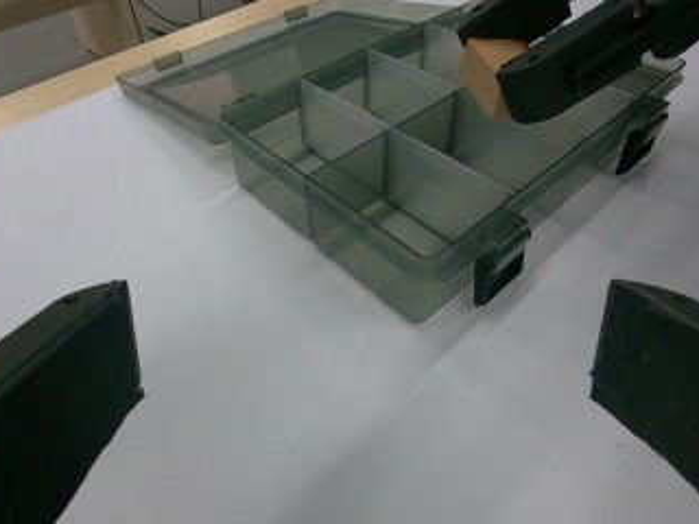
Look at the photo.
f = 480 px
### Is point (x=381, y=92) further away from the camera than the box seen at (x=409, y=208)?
Yes

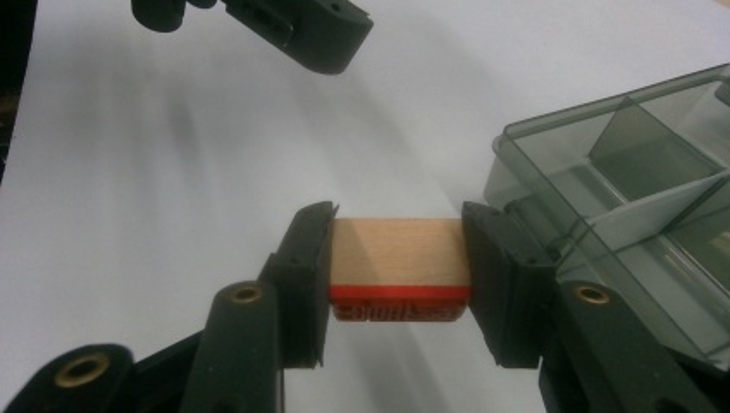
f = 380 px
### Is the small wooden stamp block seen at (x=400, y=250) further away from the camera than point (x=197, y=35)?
No

